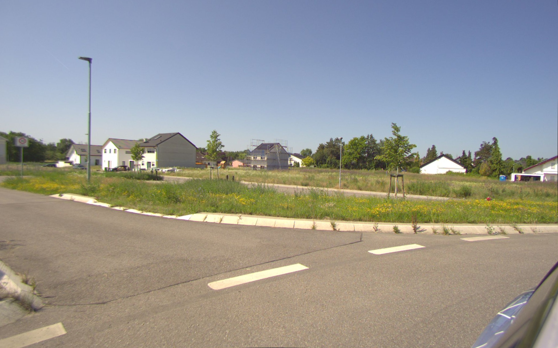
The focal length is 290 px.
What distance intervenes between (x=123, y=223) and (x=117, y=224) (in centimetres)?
15

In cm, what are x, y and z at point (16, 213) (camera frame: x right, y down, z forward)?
(-753, 120, 841)

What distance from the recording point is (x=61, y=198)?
1258 centimetres

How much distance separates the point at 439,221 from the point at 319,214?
10.7 feet

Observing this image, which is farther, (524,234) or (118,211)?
(118,211)

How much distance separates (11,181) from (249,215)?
19.6 m

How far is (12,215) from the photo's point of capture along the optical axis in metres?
7.99

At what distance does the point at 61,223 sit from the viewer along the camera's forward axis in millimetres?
7052

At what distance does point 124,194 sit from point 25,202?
3395 mm

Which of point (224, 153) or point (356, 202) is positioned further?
point (224, 153)

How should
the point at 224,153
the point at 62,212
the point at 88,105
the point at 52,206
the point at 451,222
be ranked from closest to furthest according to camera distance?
the point at 451,222
the point at 62,212
the point at 52,206
the point at 88,105
the point at 224,153

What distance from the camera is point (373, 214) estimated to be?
7988 mm

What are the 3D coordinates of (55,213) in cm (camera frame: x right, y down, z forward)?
(-651, 122, 853)

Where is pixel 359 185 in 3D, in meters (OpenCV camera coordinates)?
(8.22, 1.40, 28.03)

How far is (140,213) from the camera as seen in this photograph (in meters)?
8.94

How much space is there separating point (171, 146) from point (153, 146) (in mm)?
4143

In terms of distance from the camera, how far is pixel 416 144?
1536 centimetres

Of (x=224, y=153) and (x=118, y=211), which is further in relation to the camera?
(x=224, y=153)

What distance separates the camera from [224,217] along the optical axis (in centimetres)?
794

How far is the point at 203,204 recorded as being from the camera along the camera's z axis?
944 centimetres

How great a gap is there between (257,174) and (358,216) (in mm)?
38247

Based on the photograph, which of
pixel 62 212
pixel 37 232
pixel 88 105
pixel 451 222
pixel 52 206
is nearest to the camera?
pixel 37 232

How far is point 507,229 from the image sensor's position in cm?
754
